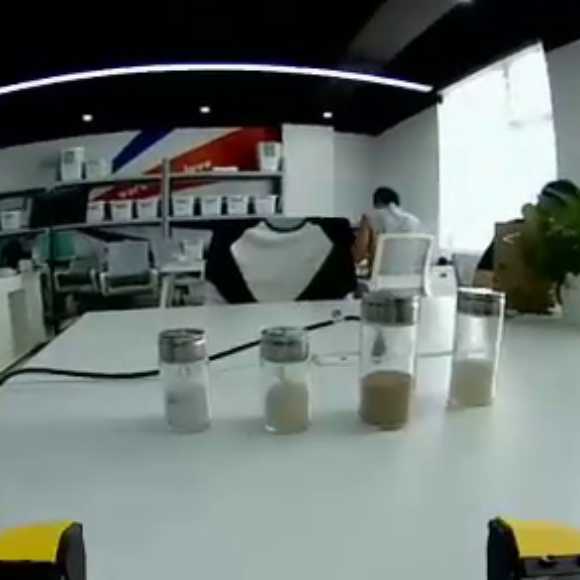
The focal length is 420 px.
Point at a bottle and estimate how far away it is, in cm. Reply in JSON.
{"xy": [389, 313], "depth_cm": 35.9}
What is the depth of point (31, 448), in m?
0.322
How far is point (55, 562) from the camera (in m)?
0.075
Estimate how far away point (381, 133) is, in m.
5.144
